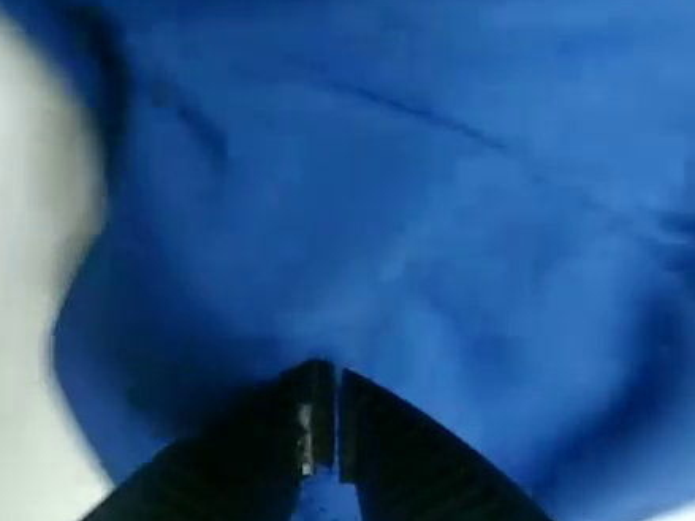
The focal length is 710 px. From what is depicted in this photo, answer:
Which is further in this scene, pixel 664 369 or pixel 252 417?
pixel 664 369

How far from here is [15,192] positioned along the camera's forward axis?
0.136m

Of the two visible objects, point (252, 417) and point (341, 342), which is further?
point (341, 342)

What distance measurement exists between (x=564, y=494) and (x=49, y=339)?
111mm

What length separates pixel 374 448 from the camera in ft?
0.366

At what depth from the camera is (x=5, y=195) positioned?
136 millimetres

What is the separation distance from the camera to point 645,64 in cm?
12.5

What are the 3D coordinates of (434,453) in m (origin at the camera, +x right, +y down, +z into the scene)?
(0.013, 0.030, 0.108)

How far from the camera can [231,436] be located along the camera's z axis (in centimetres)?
11.2

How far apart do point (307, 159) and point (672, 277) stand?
76 mm

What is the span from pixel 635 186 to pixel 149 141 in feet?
0.295

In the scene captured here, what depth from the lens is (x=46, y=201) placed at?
0.447 ft

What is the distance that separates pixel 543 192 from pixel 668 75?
29 mm

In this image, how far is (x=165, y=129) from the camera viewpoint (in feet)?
0.413

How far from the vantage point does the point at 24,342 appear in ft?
0.473

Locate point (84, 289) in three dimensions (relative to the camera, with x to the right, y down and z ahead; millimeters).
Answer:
(-49, 5, 135)

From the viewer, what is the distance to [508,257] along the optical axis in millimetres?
140

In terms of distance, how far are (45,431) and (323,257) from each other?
71mm

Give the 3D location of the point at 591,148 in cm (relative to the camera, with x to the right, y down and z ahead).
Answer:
(4.5, -2.1, 13.2)

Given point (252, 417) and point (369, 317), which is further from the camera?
point (369, 317)

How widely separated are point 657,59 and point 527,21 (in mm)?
25
